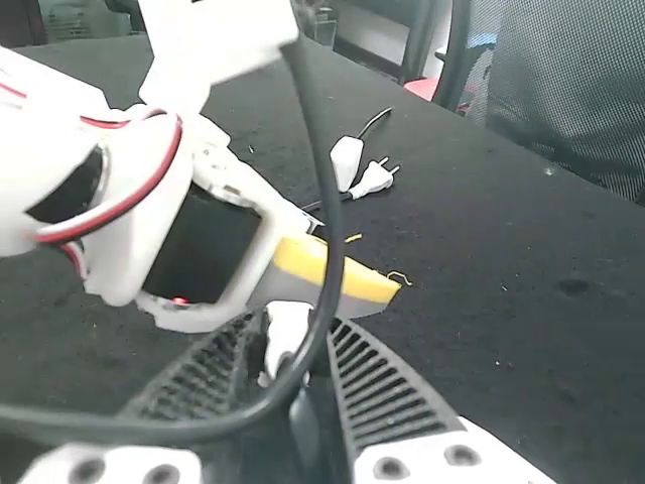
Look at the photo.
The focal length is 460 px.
What's the camera depth reading for the spot at (371, 91)? Answer in centimeters. Answer in a sentence. Its depth is about 52.7 centimeters.
What's the straight distance from the small white plug seen at (283, 325) over to the spot at (629, 392)? Answer in centimeters. Answer in a sentence. It comes to 23.0 centimeters.
the small white plug seen at (283, 325) vs the spot at (41, 284), which is further away
Tell me briefly. the spot at (41, 284)
From the camera, how far is the spot at (508, 256)? Answer in centimeters. Tell me briefly. Looks like 32.9 centimeters.
